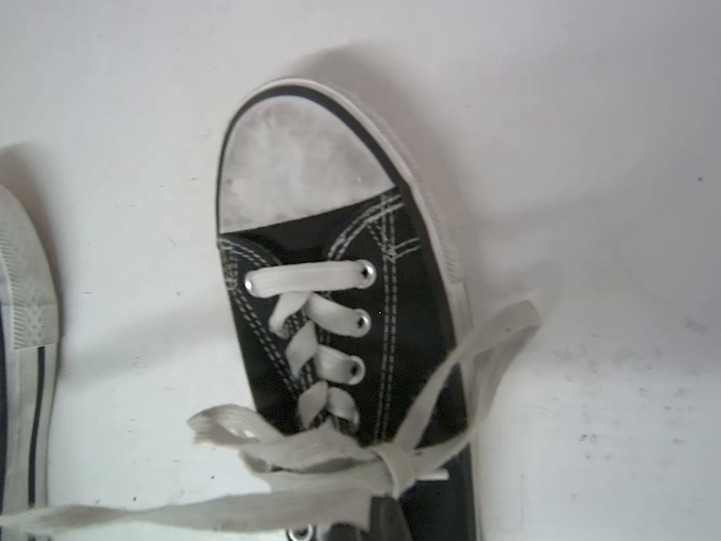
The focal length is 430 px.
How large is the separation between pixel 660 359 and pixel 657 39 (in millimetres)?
108

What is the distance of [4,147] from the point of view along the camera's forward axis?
241mm

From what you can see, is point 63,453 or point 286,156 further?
point 63,453

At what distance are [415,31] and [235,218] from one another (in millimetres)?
105

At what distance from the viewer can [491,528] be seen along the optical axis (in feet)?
0.544

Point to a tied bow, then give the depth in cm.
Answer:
(396, 465), 12.8 cm

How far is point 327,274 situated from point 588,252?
0.318 feet

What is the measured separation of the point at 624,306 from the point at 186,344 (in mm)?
185

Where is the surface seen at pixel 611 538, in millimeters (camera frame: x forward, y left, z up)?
(156, -90, -90)

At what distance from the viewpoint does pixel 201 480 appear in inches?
7.84

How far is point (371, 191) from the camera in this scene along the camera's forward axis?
15.2cm

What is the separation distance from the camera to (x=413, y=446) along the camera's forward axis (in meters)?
0.139

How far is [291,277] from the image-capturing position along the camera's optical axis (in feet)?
0.487

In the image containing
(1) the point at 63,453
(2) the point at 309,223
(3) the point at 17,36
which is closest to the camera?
(2) the point at 309,223

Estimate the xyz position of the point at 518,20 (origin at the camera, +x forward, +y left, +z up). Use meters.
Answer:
(0.172, -0.062, 0.092)

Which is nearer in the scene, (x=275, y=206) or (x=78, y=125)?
(x=275, y=206)

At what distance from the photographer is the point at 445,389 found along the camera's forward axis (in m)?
0.145

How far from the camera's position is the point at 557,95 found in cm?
16.7
